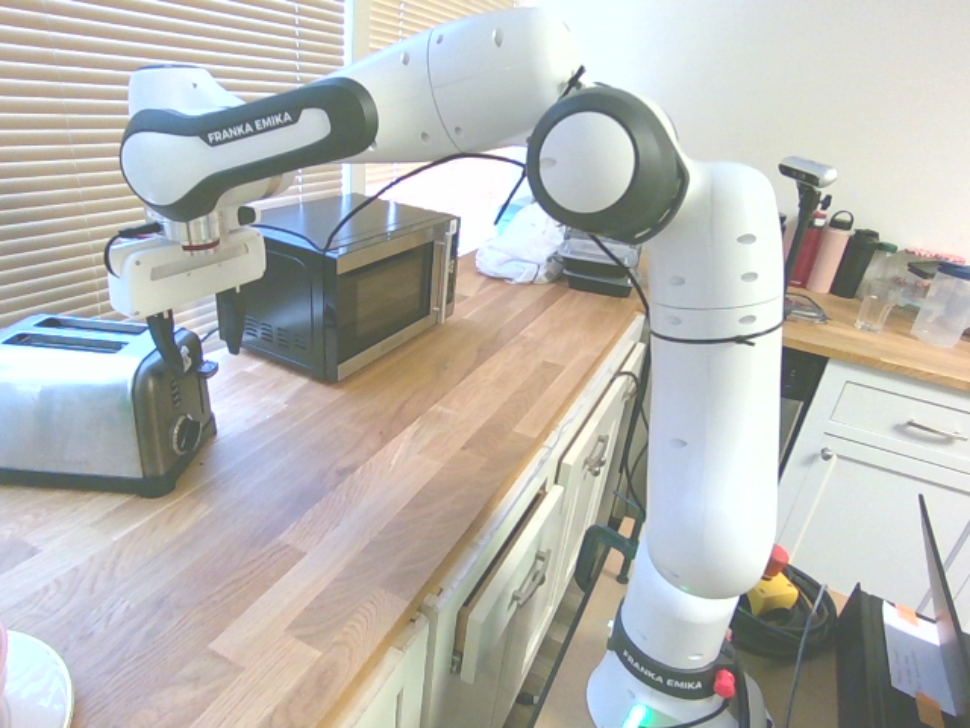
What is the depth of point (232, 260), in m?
0.766
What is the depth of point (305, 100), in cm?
49.5
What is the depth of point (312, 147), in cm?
50.7
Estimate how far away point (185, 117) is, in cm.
52.8
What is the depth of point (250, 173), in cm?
52.9
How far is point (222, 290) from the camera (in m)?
0.789
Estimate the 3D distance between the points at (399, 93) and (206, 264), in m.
0.369
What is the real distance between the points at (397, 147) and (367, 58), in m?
0.075
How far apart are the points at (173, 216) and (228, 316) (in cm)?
25.1
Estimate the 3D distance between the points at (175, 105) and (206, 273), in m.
0.196
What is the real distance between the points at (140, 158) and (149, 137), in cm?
2.1
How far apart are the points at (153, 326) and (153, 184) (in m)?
0.234
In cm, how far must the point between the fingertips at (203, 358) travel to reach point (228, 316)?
6.4
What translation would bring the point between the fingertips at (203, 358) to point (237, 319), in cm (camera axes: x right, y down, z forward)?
3.7, -5.3, 1.6
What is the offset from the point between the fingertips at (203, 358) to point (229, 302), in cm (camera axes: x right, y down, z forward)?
3.6, -7.4, -0.4
